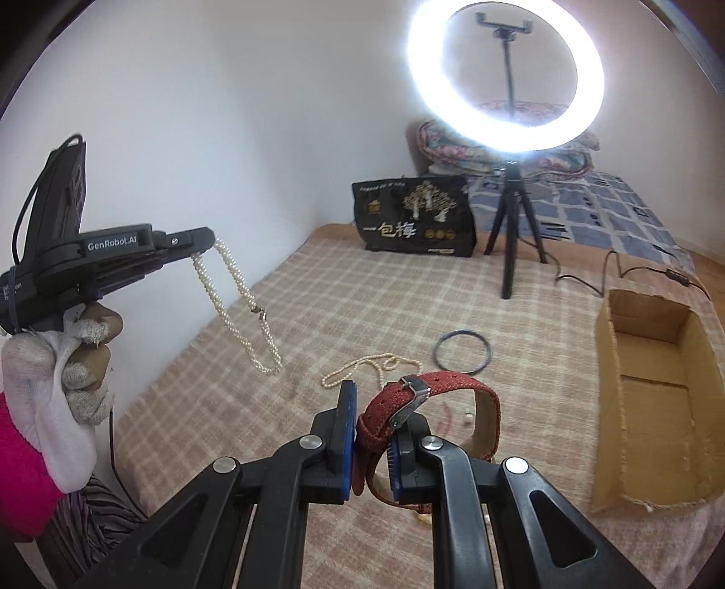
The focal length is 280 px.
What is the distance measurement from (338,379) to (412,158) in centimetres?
106.7

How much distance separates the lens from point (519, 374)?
27.5 cm

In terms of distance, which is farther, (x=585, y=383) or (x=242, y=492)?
(x=585, y=383)

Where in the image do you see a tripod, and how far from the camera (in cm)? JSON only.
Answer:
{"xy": [509, 217], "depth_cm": 35.3}

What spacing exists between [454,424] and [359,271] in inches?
13.68

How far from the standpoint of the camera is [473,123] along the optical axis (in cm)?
29.3

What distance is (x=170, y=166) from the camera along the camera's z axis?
35.9cm

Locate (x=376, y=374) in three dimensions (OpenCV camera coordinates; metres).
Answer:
(0.014, 0.071, 0.329)

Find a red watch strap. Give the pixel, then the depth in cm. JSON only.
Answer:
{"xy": [421, 394], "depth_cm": 8.3}

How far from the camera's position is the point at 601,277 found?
0.35m

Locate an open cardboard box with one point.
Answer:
(653,399)

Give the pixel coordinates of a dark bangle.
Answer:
[461,351]

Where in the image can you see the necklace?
(236, 308)

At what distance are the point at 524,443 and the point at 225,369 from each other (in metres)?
0.41

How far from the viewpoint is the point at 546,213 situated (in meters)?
0.61

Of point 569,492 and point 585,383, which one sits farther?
point 585,383

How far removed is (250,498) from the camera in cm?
6.0

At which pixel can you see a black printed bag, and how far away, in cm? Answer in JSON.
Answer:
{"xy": [415, 217], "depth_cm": 49.2}

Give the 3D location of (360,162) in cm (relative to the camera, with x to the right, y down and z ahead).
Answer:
(-1.2, -48.5, 79.5)

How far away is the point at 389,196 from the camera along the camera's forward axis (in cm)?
49.8

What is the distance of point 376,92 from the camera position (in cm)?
76.3

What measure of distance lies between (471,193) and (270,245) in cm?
63.5
